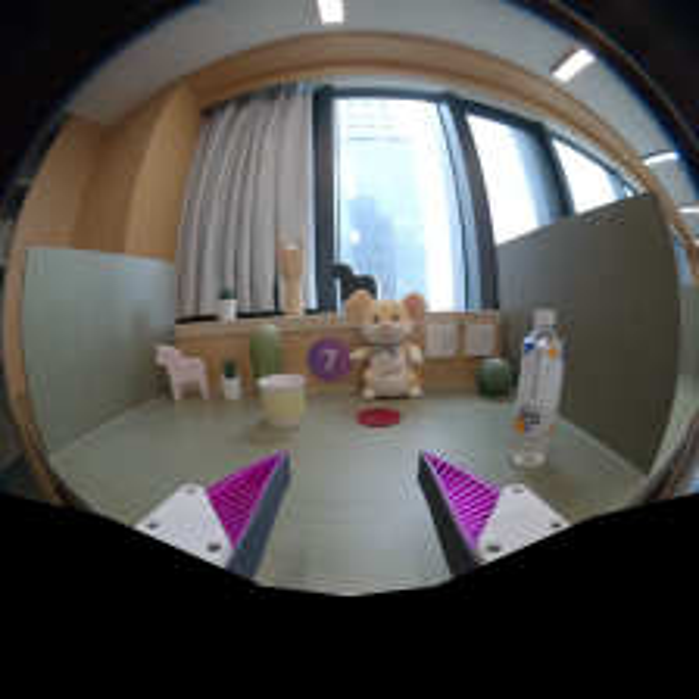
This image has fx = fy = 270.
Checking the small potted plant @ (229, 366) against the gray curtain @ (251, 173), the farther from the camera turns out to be the gray curtain.
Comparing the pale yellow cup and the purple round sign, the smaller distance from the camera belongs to the pale yellow cup.
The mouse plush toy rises 0.225 m from the table.
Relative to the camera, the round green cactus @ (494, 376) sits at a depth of 0.582 m.
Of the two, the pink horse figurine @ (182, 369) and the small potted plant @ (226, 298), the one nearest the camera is the pink horse figurine.
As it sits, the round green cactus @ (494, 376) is 0.085 m tall.
